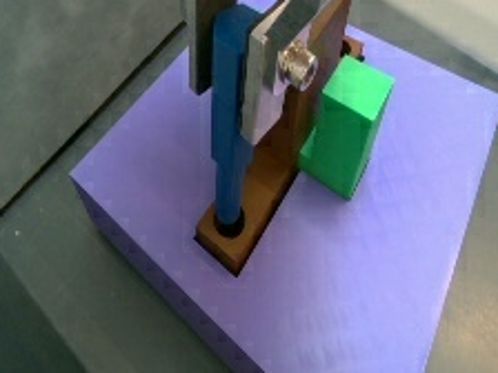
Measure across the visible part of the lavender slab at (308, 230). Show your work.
True size ≈ 24.3 cm
Endpoints: (80, 163), (451, 273)
Size in pixels = sqrt((451 - 80)^2 + (273 - 163)^2) = 387 px
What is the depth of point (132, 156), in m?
0.253
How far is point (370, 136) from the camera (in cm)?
19.4
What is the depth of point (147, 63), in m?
0.389
